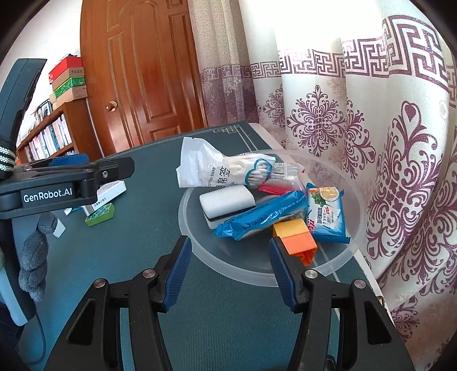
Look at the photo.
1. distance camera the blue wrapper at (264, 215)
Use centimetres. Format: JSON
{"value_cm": 15.8}
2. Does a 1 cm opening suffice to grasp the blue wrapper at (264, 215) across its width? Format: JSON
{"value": false}
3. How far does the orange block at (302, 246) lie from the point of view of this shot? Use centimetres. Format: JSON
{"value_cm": 13.8}
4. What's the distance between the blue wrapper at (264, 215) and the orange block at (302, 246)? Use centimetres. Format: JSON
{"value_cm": 4.5}
